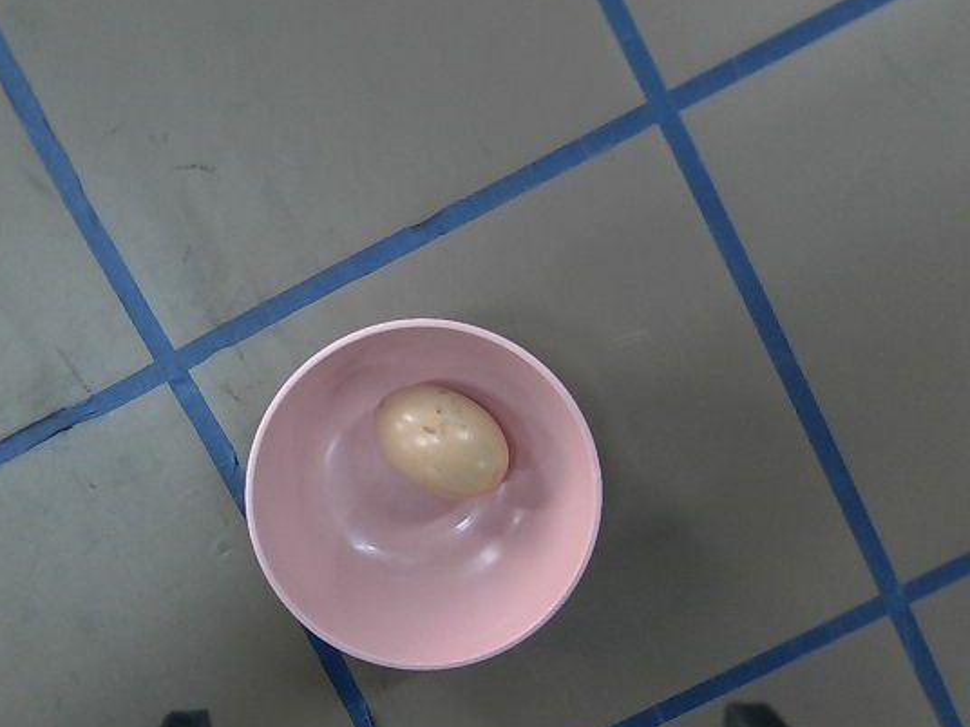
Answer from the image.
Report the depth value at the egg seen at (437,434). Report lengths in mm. 303 mm, roughly.
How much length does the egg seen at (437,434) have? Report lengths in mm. Probably 53 mm.
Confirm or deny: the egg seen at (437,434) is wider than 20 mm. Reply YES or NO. YES
